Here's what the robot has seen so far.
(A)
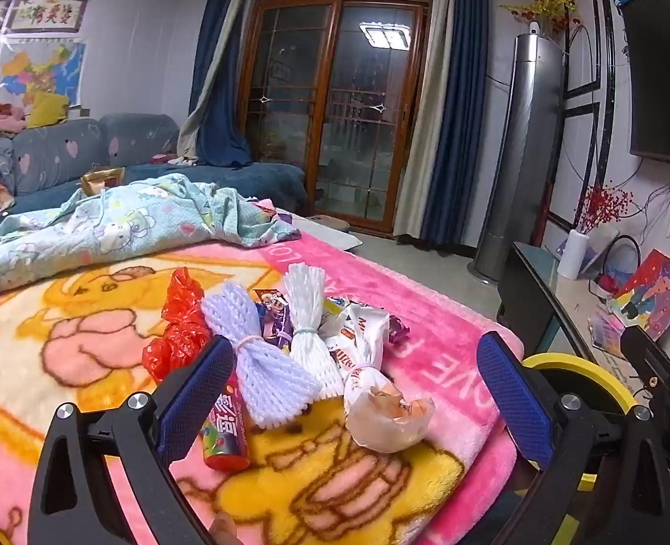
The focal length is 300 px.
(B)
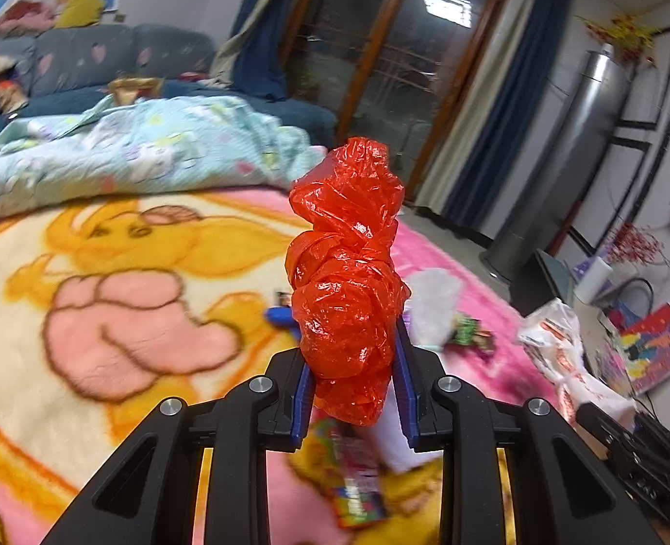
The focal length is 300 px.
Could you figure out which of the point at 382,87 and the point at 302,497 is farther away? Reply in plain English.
Depth comparison of the point at 382,87 and the point at 302,497: the farther is the point at 382,87.
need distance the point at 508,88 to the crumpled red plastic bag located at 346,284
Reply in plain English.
The distance separating the point at 508,88 and the crumpled red plastic bag located at 346,284 is roughly 218.5 centimeters.
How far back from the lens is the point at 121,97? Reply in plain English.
The range from the camera to the point at 121,97 is 51.0 centimeters.
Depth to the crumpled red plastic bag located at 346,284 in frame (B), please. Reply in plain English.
In camera coordinates, the crumpled red plastic bag located at 346,284 in frame (B) has a depth of 10.6 centimeters.
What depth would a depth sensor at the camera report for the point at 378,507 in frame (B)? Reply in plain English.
The distance from the camera to the point at 378,507 in frame (B) is 13.2 centimeters.
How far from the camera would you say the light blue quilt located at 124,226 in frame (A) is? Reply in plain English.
The depth of the light blue quilt located at 124,226 in frame (A) is 44.1 centimeters.
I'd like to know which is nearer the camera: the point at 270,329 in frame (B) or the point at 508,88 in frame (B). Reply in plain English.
The nearer to the camera, of the point at 270,329 in frame (B) and the point at 508,88 in frame (B), is the point at 270,329 in frame (B).
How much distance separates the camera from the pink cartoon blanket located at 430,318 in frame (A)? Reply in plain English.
In camera coordinates, the pink cartoon blanket located at 430,318 in frame (A) has a depth of 40.5 centimeters.
